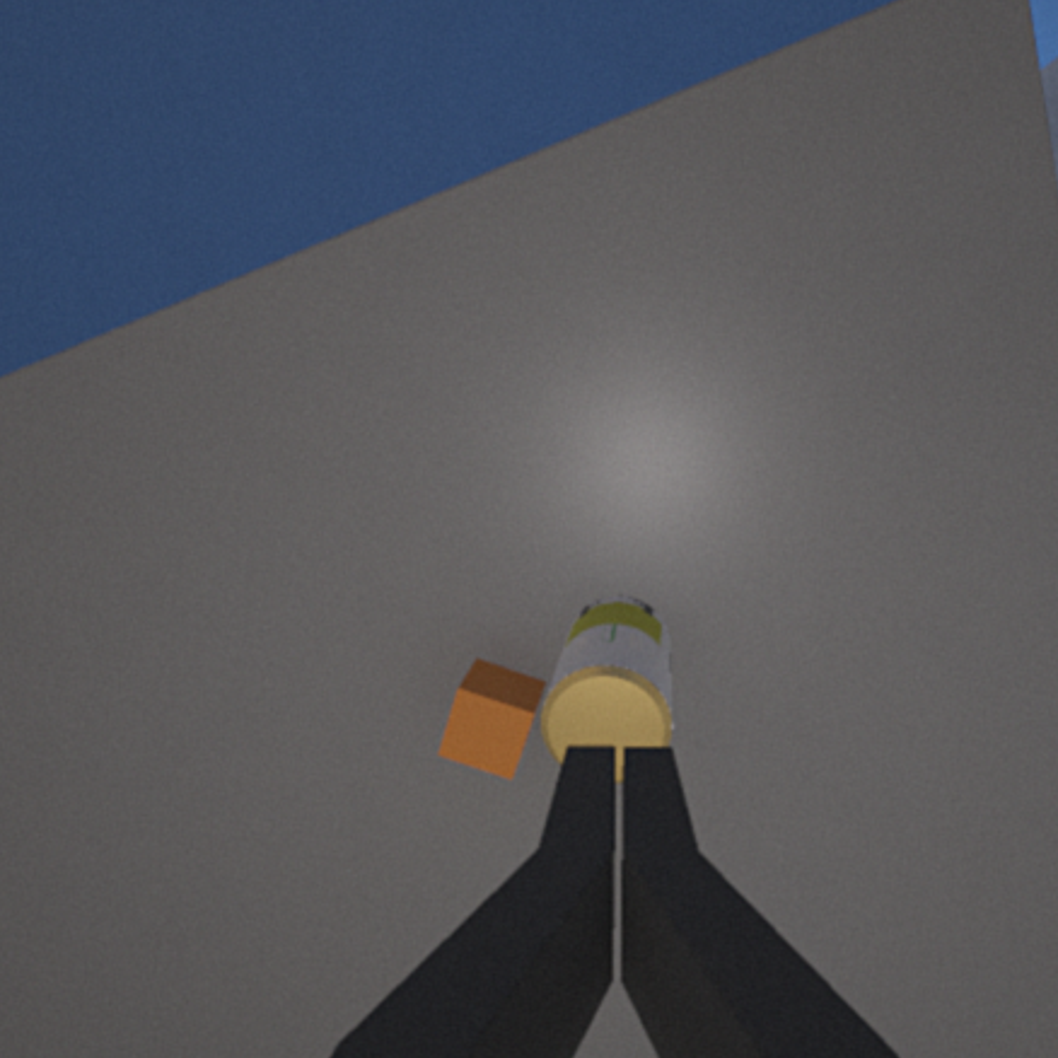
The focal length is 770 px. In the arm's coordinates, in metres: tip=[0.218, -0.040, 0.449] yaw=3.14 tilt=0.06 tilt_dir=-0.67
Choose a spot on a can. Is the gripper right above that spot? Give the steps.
Can: pixel (612, 682)
Where the gripper would land: (652, 480)
Offset right in the picture ≈ -0.016 m
Offset up in the picture ≈ -0.078 m
Picture right, in the arm's axes = (cos(yaw), sin(yaw)) = (cos(3.14), sin(3.14)) = (-1.000, 0.002)
Picture up, in the arm's axes = (-sin(yaw), cos(yaw)) = (-0.002, -1.000)
Move = offset right × picture right + offset up × picture up = -0.016 × (-1.000, 0.002) + (-0.078) × (-0.002, -1.000) = (0.016, 0.078) m
New position = tip + move = (0.218, -0.040) + (0.016, 0.078) = (0.234, 0.038) m
Distance to move = √(0.016² + 0.078²) = 0.080 m
Lined up (within 0.02 m)? 0.080 ≥ 0.02, so no
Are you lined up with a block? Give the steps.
Block: pixel (491, 718)
Where the gripper would land: (652, 480)
Offset right in the picture ≈ -0.094 m
Offset up in the picture ≈ -0.137 m
Picture right, in the arm's axes = (cos(yaw), sin(yaw)) = (cos(3.14), sin(3.14)) = (-1.000, 0.002)
Picture up, in the arm's axes = (-sin(yaw), cos(yaw)) = (-0.002, -1.000)
Move = offset right × picture right + offset up × picture up = -0.094 × (-1.000, 0.002) + (-0.137) × (-0.002, -1.000) = (0.094, 0.137) m
New position = tip + move = (0.218, -0.040) + (0.094, 0.137) = (0.312, 0.097) m
Distance to move = √(0.094² + 0.137²) = 0.166 m
Lined up (within 0.02 m)? 0.166 ≥ 0.02, so no
